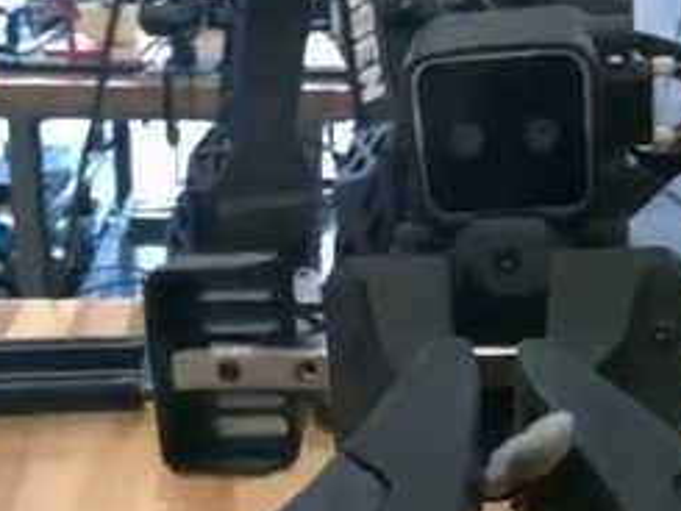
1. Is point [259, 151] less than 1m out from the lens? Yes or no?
yes
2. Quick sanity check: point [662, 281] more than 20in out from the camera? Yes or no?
no
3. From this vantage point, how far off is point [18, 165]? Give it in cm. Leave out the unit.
180.8
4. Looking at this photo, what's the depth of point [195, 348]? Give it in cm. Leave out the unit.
22.6
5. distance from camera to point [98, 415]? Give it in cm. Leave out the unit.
59.0
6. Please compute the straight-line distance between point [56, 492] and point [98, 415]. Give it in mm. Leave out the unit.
82
